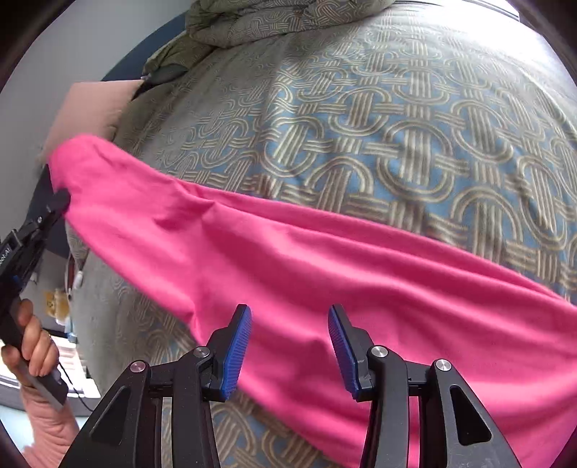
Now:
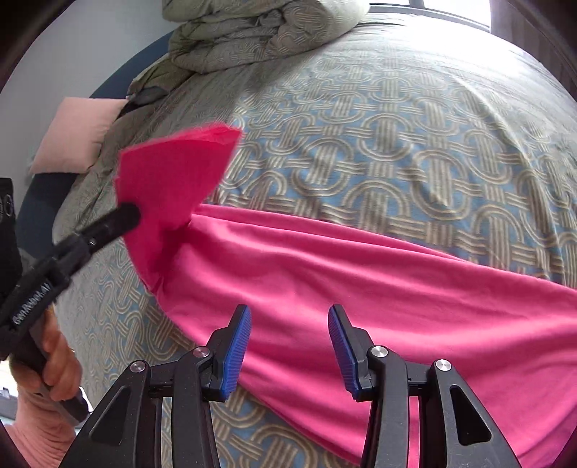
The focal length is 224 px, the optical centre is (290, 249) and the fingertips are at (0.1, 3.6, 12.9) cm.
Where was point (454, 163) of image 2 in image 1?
[550, 177]
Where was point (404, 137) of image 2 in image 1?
[502, 135]
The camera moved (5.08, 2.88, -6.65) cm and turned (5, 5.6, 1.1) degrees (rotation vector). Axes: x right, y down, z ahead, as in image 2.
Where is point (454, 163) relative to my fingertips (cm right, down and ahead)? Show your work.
Same point in image 1: (550, 177)
Lens distortion: too large to triangulate
Estimated depth ~ 17.2 cm
Right of the camera ~ 17.0 cm
Down from the camera ~ -8.9 cm
Offset = (right, down, depth) - fingertips = (17.0, -8.9, 17.2) - (0.1, 3.6, 12.9) = (16.9, -12.5, 4.3) cm
Is that point where the fingertips would close? no
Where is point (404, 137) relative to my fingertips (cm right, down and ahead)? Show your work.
Same point in image 1: (502, 135)
Lens distortion: too large to triangulate
Estimated depth ~ 20.4 cm
Right of the camera ~ 12.9 cm
Down from the camera ~ -12.7 cm
Offset = (right, down, depth) - fingertips = (12.9, -12.7, 20.4) - (0.1, 3.6, 12.9) = (12.8, -16.3, 7.5) cm
Is that point where the fingertips would close? no
